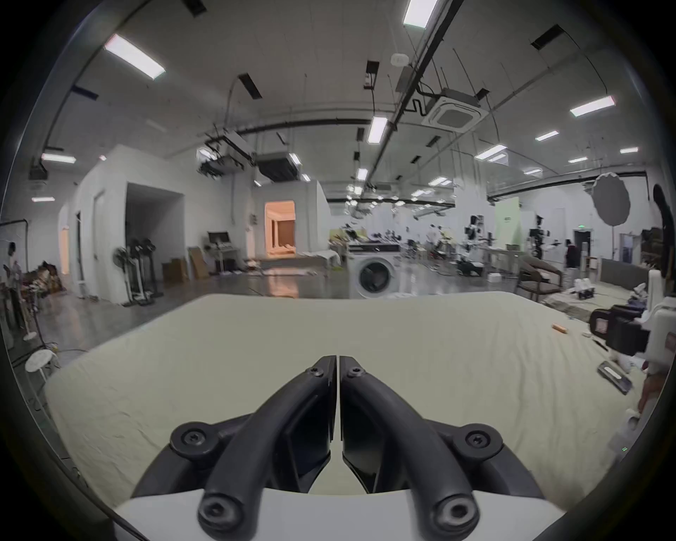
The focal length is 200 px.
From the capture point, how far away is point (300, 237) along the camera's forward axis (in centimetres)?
704.6

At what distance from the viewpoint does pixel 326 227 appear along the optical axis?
807.1cm

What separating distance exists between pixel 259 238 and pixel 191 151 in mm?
4528

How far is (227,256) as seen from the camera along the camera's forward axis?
594.7 centimetres

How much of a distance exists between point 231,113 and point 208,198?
9.745 ft

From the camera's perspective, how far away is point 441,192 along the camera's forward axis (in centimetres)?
809.0

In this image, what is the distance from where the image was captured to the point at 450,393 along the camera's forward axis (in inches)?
13.37

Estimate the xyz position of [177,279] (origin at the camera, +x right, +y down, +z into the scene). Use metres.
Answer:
(-4.262, 0.238, 4.178)

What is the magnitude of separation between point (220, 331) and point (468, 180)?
8.277m

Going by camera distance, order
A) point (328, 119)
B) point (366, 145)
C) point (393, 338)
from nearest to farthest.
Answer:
point (393, 338) < point (328, 119) < point (366, 145)

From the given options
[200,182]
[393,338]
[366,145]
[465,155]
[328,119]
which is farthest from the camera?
[366,145]

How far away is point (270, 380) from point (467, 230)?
5.541m

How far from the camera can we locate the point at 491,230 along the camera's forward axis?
6026 millimetres

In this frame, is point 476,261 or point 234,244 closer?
point 476,261

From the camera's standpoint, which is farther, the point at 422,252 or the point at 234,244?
the point at 422,252

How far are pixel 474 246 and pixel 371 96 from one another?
5.246 metres

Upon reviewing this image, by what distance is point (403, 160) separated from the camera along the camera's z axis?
824.7cm

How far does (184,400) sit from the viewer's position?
285mm

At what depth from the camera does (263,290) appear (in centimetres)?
371.3

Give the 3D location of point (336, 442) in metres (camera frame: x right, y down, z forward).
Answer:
(-0.003, 0.289, 0.255)

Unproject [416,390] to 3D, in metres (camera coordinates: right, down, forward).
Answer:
(0.172, 0.266, 0.369)

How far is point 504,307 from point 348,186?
8.988 metres
